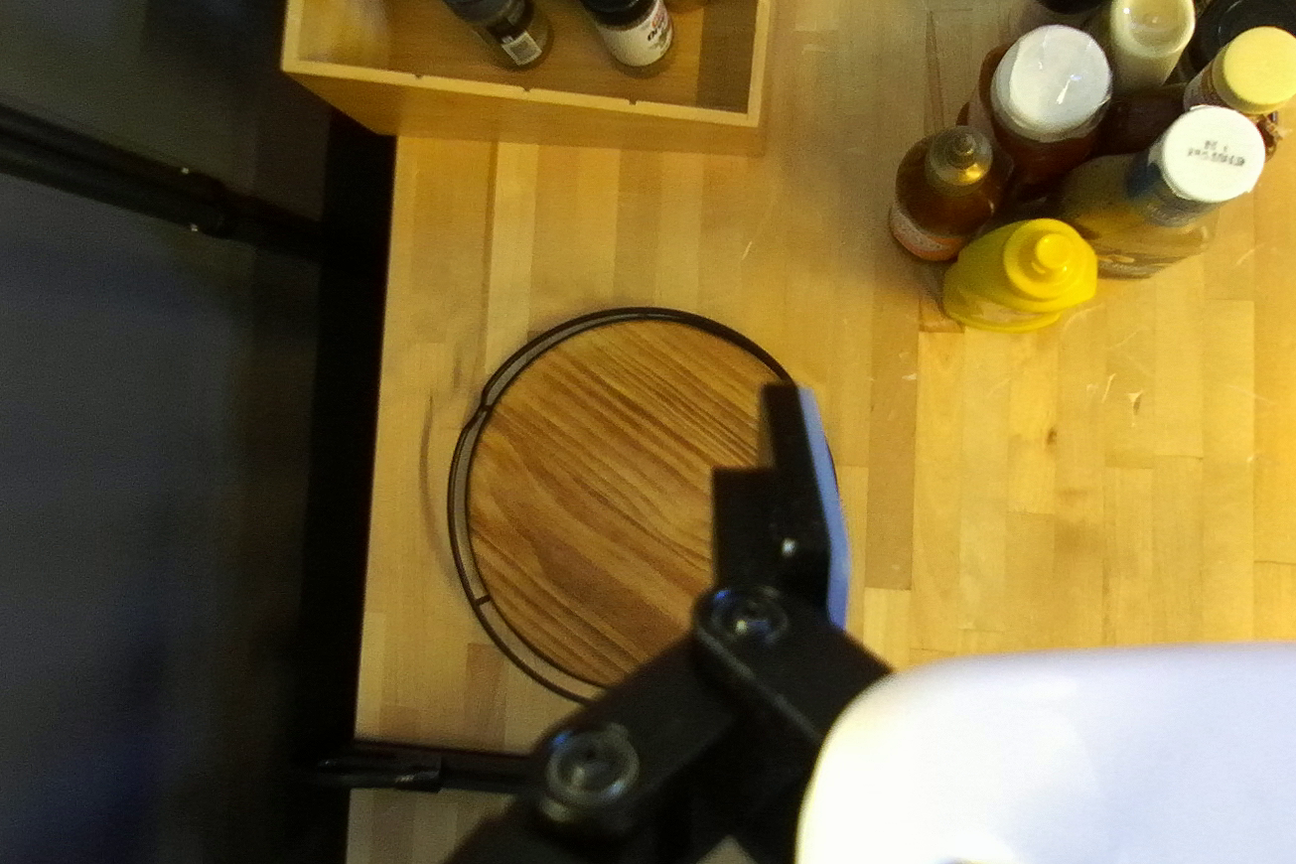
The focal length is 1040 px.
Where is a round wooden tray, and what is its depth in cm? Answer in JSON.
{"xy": [618, 411], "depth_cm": 65.4}
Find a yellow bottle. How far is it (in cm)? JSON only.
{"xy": [1022, 273], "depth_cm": 51.7}
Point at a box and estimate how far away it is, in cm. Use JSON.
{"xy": [406, 94], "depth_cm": 62.0}
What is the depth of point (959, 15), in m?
0.669
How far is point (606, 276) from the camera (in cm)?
68.9
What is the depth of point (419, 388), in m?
0.701
